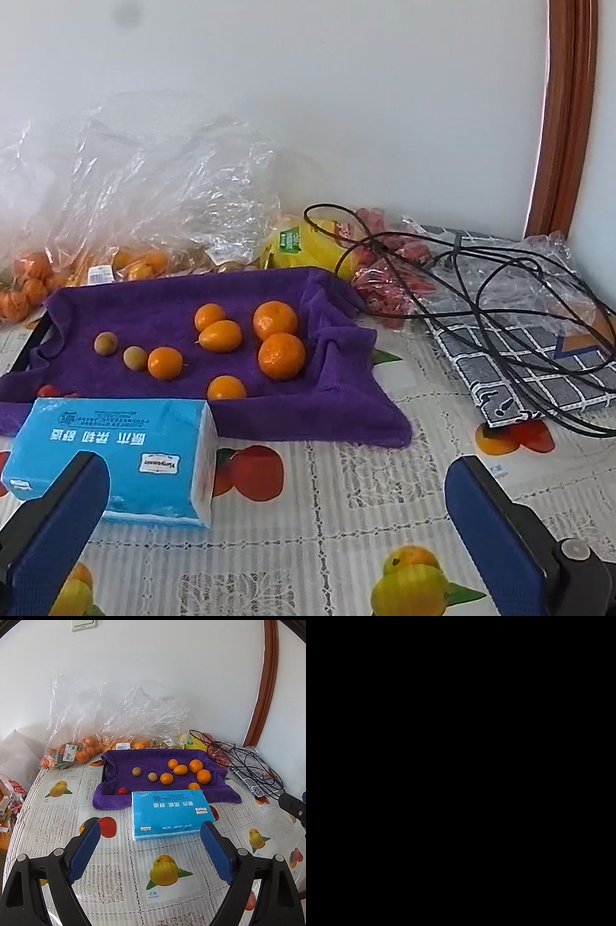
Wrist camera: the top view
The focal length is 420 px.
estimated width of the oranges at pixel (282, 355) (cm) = 4.4
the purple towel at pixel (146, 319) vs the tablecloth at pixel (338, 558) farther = purple towel
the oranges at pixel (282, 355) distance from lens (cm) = 37.8
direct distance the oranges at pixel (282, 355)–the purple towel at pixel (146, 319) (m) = 0.198
